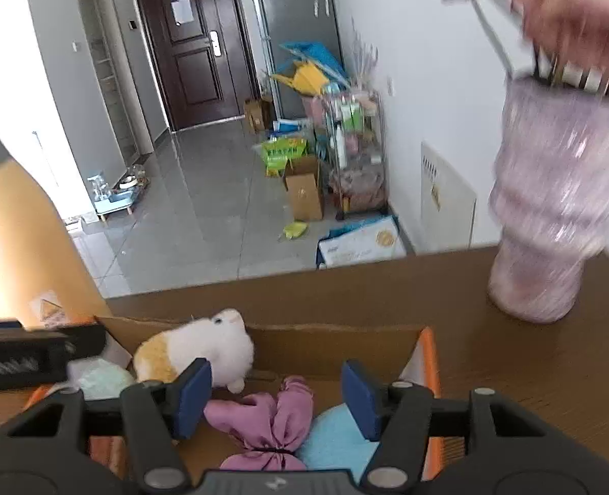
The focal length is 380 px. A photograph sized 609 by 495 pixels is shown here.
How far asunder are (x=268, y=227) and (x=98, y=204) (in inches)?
56.72

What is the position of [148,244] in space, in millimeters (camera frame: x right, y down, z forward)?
(-972, -30, 2233)

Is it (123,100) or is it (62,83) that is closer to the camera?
(62,83)

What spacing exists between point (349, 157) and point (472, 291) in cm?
156.5

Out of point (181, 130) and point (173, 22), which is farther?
point (181, 130)

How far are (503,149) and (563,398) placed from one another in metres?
0.24

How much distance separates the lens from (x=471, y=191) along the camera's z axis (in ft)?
3.15

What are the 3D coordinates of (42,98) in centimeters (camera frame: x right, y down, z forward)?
(-175.3, -106.1, 199.4)

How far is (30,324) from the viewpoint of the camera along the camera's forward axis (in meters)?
0.31

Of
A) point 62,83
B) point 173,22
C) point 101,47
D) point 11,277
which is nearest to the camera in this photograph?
point 11,277

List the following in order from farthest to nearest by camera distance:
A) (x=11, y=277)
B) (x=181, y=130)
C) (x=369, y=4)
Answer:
(x=181, y=130) > (x=369, y=4) > (x=11, y=277)

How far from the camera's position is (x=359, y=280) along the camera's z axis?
1.477 ft

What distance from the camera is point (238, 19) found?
3716 millimetres

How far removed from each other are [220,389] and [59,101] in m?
2.70

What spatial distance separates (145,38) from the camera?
144.89 inches

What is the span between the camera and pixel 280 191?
2.51m

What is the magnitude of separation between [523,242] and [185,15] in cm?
450.2

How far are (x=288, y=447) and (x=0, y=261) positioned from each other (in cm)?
31.0

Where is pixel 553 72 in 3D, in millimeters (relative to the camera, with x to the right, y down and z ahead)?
(194, -138, 225)

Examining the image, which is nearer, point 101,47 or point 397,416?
point 397,416

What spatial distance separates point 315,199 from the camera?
201.2 cm

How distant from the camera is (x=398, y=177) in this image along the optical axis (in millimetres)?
1707

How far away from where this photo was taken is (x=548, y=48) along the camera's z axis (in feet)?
0.44
